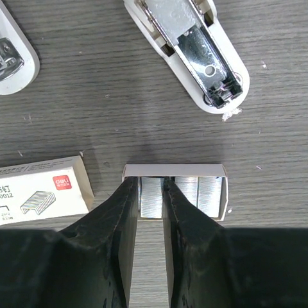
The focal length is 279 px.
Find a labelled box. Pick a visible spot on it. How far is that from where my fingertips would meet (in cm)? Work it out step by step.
Where the fingertips would meet: at (149, 186), depth ≈ 14.9 cm
Labelled box: at (35, 190), depth ≈ 14.7 cm
Forward = object depth - fingertip depth = 14.7 - 14.9 = -0.2 cm
Right of the fingertips ≈ -6.0 cm
Down from the fingertips ≈ 0.2 cm
Total distance = √(forward² + right² + down²) = √((-0.2)² + (-6.0)² + 0.2²) = 6.0 cm
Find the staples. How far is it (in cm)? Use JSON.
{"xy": [151, 199], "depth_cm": 15.4}
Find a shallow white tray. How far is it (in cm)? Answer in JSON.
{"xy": [177, 171], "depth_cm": 15.0}
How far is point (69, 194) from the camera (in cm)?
14.7
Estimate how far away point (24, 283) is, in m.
0.03
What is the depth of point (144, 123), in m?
0.15
